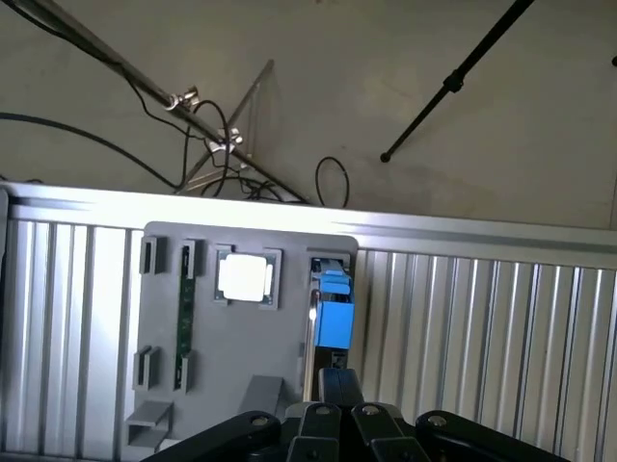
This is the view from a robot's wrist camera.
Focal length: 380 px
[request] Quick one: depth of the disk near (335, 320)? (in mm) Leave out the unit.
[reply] 214
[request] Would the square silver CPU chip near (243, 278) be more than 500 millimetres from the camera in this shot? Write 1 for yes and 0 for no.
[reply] 0
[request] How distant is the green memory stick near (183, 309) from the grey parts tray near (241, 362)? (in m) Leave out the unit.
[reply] 0.08
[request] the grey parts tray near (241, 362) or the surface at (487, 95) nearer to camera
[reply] grey parts tray near (241, 362)
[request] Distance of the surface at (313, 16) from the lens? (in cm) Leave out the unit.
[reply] 119
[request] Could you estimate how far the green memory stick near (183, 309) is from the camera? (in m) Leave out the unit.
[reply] 0.36
